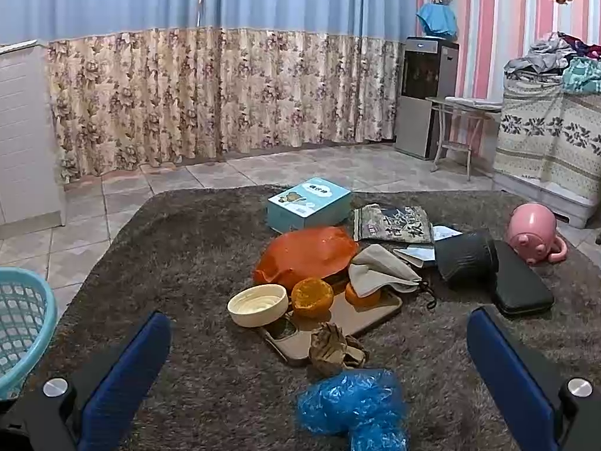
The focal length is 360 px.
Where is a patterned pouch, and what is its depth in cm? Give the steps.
Pixel: (392, 223)
Edge pixels: (353, 221), (430, 226)
Span in pixels = sqrt((430 - 353)^2 + (226 - 221)^2) = 77 px
Actual span: about 11.7 cm
Distance from the camera = focal length * actual span / span in pixels = 360 * 11.7 / 77 = 54.7 cm
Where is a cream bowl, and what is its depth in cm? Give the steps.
Pixel: (258, 305)
Edge pixels: (230, 317), (287, 294)
Span in pixels = sqrt((287 - 230)^2 + (317 - 294)^2) = 61 px
Actual span: about 6.0 cm
Distance from the camera = focal length * actual span / span in pixels = 360 * 6.0 / 61 = 35.4 cm
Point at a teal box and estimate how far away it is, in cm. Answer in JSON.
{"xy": [309, 204], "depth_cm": 50.7}
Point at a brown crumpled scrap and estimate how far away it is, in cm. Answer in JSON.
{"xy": [331, 349], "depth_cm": 28.1}
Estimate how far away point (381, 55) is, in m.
2.886
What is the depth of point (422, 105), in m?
2.818
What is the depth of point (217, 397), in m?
0.261
